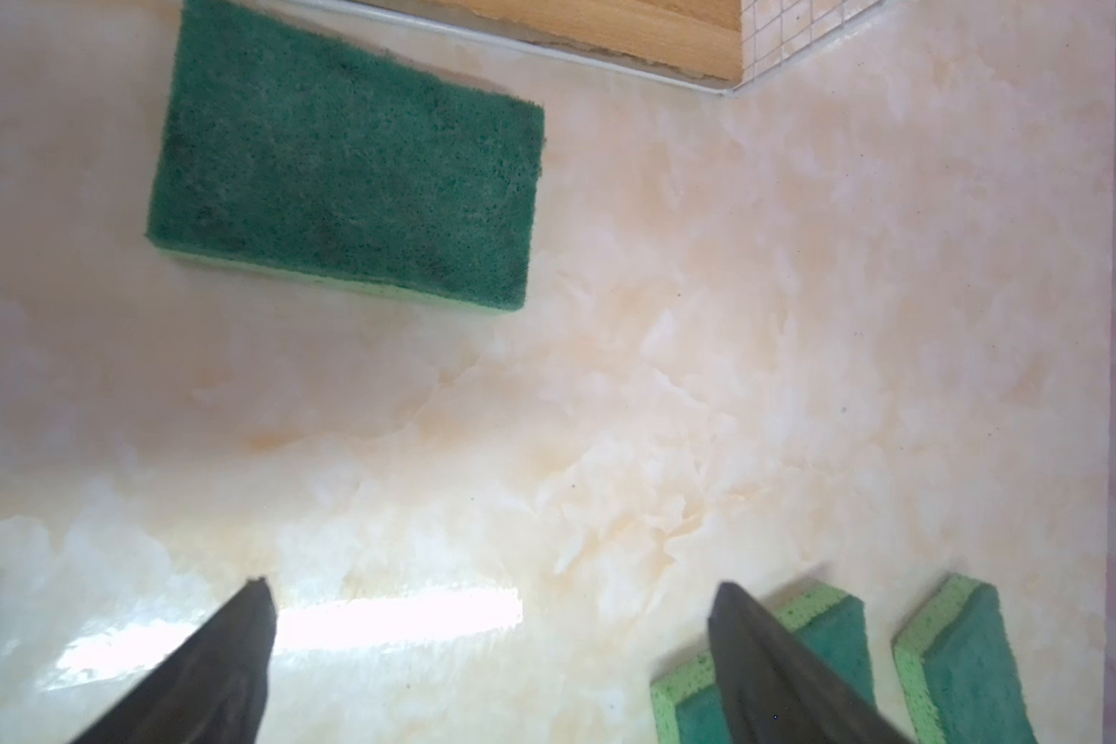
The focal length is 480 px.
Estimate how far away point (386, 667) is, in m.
0.169
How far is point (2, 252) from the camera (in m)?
0.133
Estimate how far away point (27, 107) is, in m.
0.136
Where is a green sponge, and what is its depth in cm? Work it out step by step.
Location: (344, 168)
Edges: (166, 118), (535, 188)
Apparent span = sqrt((535 - 166)^2 + (188 - 118)^2) = 376 px
Actual span: about 11.1 cm
Depth = focal length * actual span / apparent span = 480 * 11.1 / 376 = 14.2 cm
